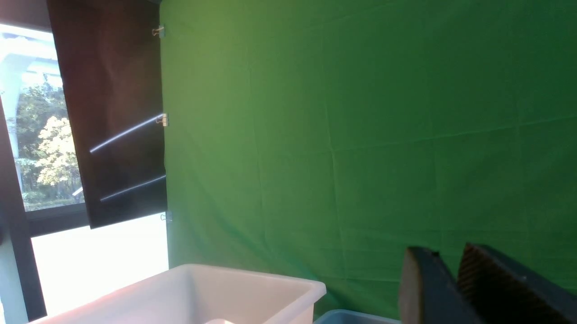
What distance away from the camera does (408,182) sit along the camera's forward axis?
694mm

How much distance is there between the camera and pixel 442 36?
24.94 inches

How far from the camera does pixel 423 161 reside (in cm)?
67.5

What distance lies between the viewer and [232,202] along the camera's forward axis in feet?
3.040

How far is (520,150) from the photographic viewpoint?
0.596 metres

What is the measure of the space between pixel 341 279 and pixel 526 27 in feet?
1.712

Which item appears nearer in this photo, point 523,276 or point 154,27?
point 523,276

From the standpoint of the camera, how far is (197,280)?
97.6cm

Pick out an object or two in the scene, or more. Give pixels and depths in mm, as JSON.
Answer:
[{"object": "green backdrop", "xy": [360, 135], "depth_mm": 731}]

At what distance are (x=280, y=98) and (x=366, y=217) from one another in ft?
0.951

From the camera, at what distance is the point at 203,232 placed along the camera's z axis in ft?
3.256

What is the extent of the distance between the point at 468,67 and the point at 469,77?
14 mm

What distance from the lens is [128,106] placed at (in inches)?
42.65

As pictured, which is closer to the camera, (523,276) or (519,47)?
(523,276)

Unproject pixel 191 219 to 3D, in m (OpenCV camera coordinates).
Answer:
(-0.258, 0.125, 1.011)

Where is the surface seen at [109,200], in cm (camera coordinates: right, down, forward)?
(-49.5, 8.4, 109.1)

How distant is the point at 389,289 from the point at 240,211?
362 millimetres

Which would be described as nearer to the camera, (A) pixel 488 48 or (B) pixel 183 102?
(A) pixel 488 48
